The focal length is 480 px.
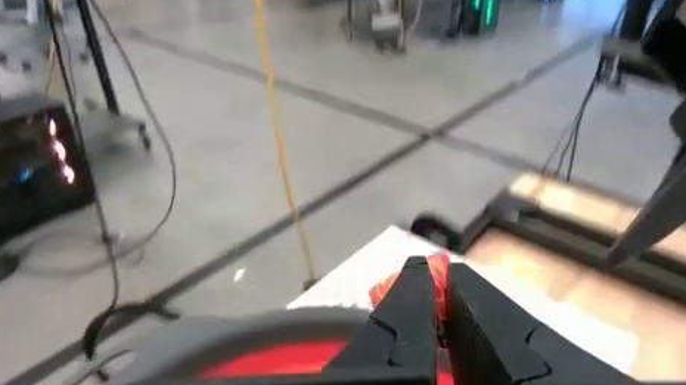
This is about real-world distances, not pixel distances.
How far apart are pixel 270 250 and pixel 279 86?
1.930 meters

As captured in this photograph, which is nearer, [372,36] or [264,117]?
[264,117]

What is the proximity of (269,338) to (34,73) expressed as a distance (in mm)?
3679

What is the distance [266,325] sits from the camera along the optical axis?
0.237m

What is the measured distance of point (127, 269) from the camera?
192.0cm

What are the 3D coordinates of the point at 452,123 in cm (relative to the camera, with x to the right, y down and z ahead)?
(69.9, -44.0, 298.3)

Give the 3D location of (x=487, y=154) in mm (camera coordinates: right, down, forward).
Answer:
(819, -216, 2625)

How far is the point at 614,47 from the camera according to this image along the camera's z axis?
37.42 inches

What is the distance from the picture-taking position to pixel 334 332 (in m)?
0.239

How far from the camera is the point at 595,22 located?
4846 mm

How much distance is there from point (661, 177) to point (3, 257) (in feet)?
9.849

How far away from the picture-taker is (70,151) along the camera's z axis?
2.230 metres

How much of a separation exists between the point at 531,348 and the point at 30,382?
71.02 inches

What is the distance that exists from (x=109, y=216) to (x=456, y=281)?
2.383 m

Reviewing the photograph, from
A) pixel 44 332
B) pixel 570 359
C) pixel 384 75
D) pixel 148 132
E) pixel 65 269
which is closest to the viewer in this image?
pixel 570 359

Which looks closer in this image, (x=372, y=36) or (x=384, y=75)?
(x=384, y=75)

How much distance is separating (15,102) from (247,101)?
4.586 feet

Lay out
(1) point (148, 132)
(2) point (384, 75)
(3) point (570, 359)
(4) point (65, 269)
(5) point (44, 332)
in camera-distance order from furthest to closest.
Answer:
1. (2) point (384, 75)
2. (1) point (148, 132)
3. (4) point (65, 269)
4. (5) point (44, 332)
5. (3) point (570, 359)

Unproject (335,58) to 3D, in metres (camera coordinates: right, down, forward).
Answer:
(-0.051, -1.157, 4.159)

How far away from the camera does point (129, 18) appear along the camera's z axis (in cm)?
526.7

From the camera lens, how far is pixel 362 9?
510.5cm

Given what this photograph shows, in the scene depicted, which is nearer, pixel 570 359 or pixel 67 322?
pixel 570 359

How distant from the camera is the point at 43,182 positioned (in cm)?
219.0
